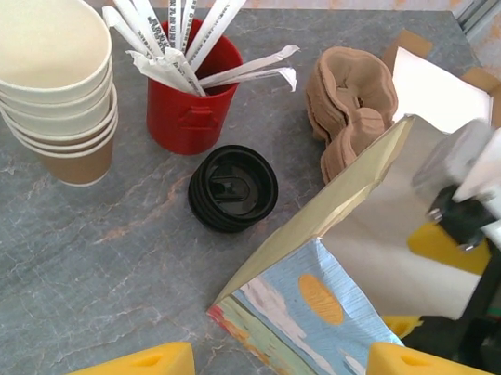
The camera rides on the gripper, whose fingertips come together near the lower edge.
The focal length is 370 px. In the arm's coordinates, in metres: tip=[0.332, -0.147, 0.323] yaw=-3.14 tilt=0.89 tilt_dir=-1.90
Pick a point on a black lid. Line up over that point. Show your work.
Black lid: pixel (233, 186)
Where the gripper would land: (169, 364)
Gap right in the picture: about 0.047 m
Gap up in the picture: about 0.184 m
Picture right, in the arm's axes = (cos(yaw), sin(yaw)) = (cos(-3.14), sin(-3.14)) = (-1.000, -0.002)
Picture up, in the arm's axes = (-sin(yaw), cos(yaw)) = (0.002, -1.000)
Move = gap right * picture right + gap up * picture up = 0.047 * (-1.000, -0.002) + 0.184 * (0.002, -1.000) = (-0.047, -0.184) m
New position = tip + move = (0.332, -0.147) + (-0.047, -0.184) = (0.285, -0.331) m
Distance to move = sqrt((-0.047)^2 + (-0.184)^2) = 0.190 m
Lined up before the move (within 0.02 m)? 0.190 >= 0.02, so no
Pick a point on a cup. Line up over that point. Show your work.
Cup: pixel (185, 122)
Where the gripper would land: (169, 364)
Gap right in the picture: about -0.014 m (measured parallel to the ground, though from here the point appears right of the landing spot)
Gap up in the picture: about 0.234 m
Picture right, in the arm's axes = (cos(yaw), sin(yaw)) = (cos(-3.14), sin(-3.14)) = (-1.000, -0.002)
Picture up, in the arm's axes = (-sin(yaw), cos(yaw)) = (0.002, -1.000)
Move = gap right * picture right + gap up * picture up = -0.014 * (-1.000, -0.002) + 0.234 * (0.002, -1.000) = (0.014, -0.234) m
New position = tip + move = (0.332, -0.147) + (0.014, -0.234) = (0.346, -0.381) m
Distance to move = sqrt(0.014^2 + (-0.234)^2) = 0.234 m
Lined up before the move (within 0.02 m)? 0.234 >= 0.02, so no
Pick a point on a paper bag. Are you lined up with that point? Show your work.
Paper bag: pixel (305, 301)
Where the gripper would land: (169, 364)
Gap right in the picture: about 0.049 m
Gap up in the picture: about 0.031 m
Picture right, in the arm's axes = (cos(yaw), sin(yaw)) = (cos(-3.14), sin(-3.14)) = (-1.000, -0.002)
Picture up, in the arm's axes = (-sin(yaw), cos(yaw)) = (0.002, -1.000)
Move = gap right * picture right + gap up * picture up = 0.049 * (-1.000, -0.002) + 0.031 * (0.002, -1.000) = (-0.049, -0.031) m
New position = tip + move = (0.332, -0.147) + (-0.049, -0.031) = (0.283, -0.178) m
Distance to move = sqrt((-0.049)^2 + (-0.031)^2) = 0.058 m
Lined up (within 0.02 m)? 0.058 >= 0.02, so no
